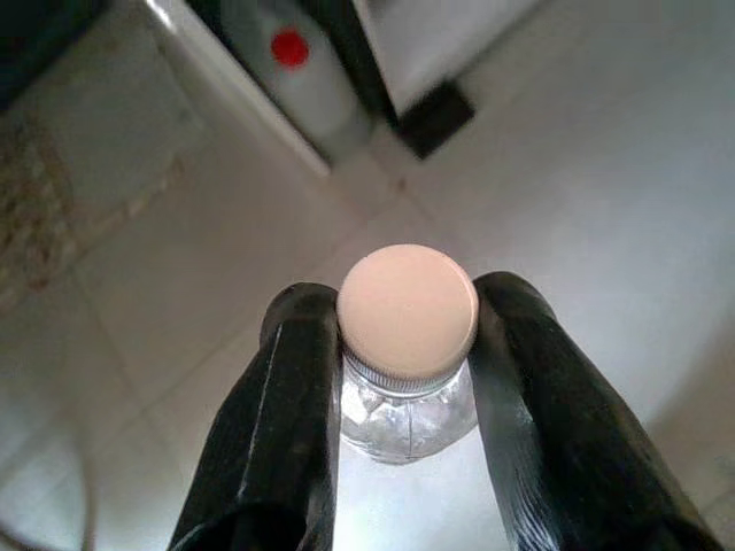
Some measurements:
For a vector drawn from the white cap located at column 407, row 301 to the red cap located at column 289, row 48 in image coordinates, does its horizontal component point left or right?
left
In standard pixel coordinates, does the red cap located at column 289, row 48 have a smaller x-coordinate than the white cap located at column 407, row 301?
yes
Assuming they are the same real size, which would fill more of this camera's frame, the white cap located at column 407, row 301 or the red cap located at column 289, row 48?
the white cap
